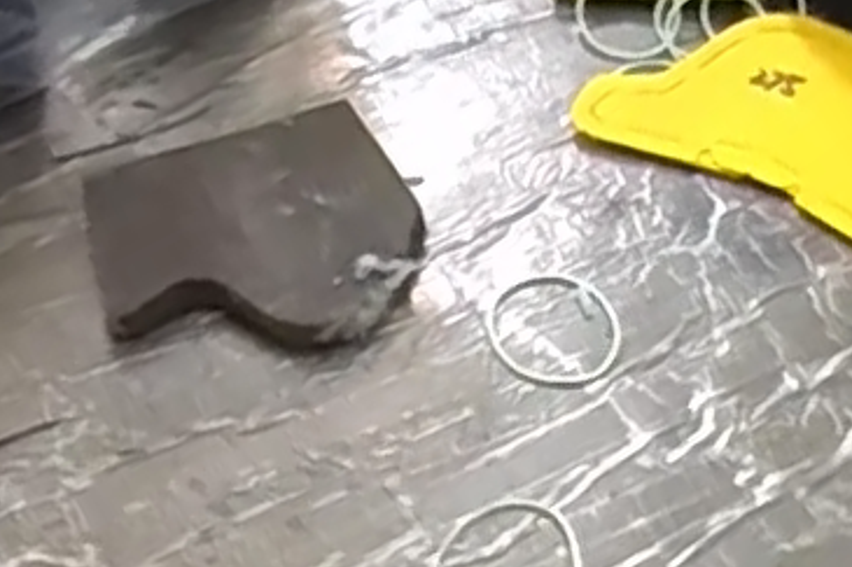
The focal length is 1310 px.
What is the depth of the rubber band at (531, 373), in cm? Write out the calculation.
Opposite edges: (484, 331), (623, 331)
Physical size ≈ 4.8 cm
Size in the image = 623 - 484 = 139 px
Distance = focal length × physical size / size in the image = 1310 × 4.8 / 139 = 45.2 cm
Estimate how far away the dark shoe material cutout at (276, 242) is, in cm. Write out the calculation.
Opposite edges: (86, 229), (426, 229)
Physical size ≈ 11.8 cm
Size in the image = 426 - 86 = 340 px
Distance = focal length × physical size / size in the image = 1310 × 11.8 / 340 = 45.5 cm
